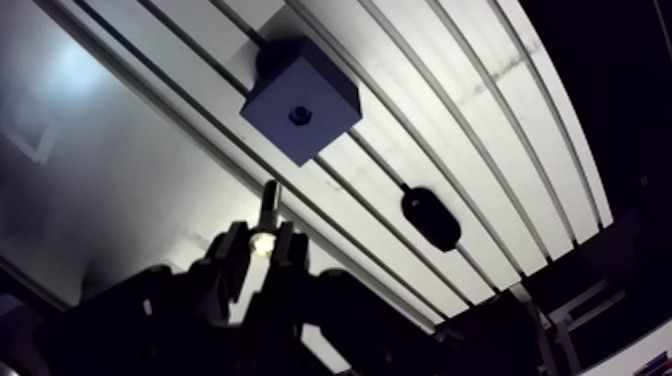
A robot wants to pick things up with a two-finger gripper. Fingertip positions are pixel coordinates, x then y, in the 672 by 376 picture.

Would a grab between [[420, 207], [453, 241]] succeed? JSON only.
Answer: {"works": false, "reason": "slips"}

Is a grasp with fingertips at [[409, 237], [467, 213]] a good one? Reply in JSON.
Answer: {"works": true}

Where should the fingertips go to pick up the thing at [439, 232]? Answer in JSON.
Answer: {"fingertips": [[411, 237], [457, 203]]}

